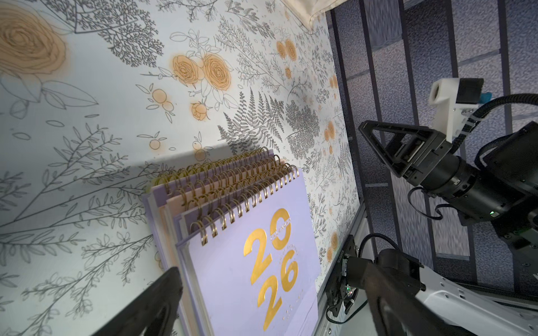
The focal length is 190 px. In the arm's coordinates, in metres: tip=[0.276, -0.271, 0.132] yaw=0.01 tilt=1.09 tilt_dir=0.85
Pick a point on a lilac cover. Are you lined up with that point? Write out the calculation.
Lilac cover: at (219, 281)
Spot straight below the gripper: (215, 261)
Offset right in the picture ≈ 0.006 m
Offset up in the picture ≈ -0.012 m
Picture right, in the arm's axes = (cos(yaw), sin(yaw)) = (cos(0.01), sin(0.01)) = (1.000, 0.010)
Picture up, in the arm's axes = (-sin(yaw), cos(yaw)) = (-0.010, 1.000)
Move = offset right · picture right + offset up · picture up = 0.006 · (1.000, 0.010) + (-0.012) · (-0.010, 1.000) = (0.006, -0.012) m
Goal = tip + move = (0.276, -0.271) + (0.006, -0.012) = (0.282, -0.283) m
Distance to move = √(0.006² + (-0.012)²) = 0.013 m
Lined up (within 0.02 m)? 0.013 < 0.02, so yes
